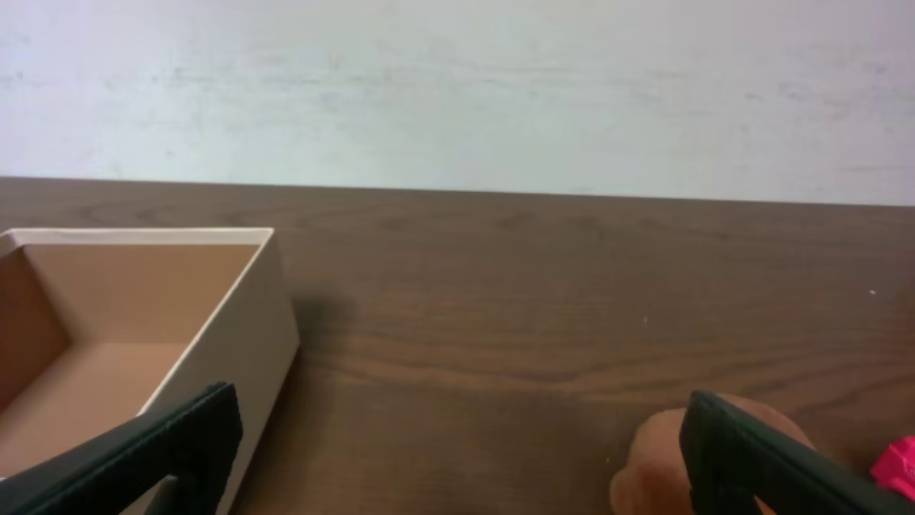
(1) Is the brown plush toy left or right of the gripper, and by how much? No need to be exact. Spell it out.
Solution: nine centimetres right
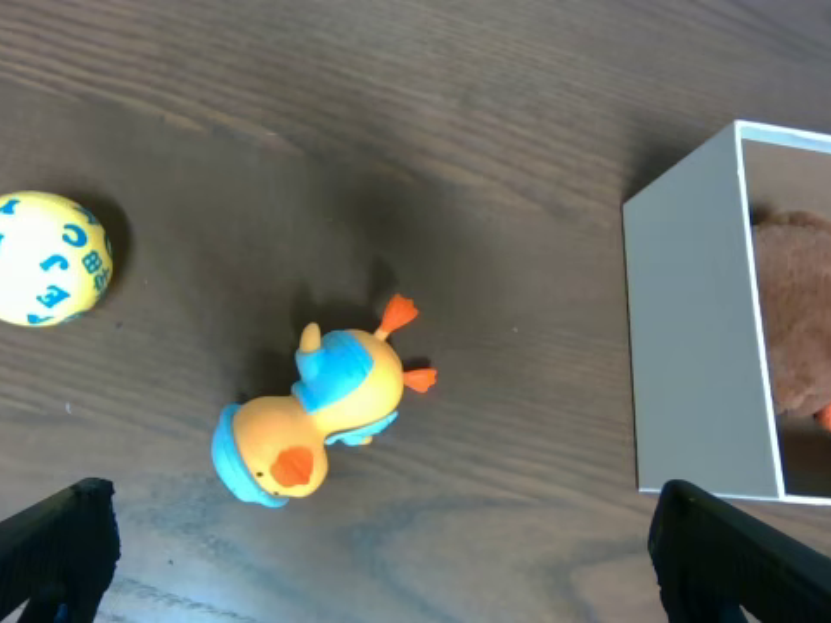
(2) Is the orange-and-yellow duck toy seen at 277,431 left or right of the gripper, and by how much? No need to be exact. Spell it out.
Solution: five centimetres left
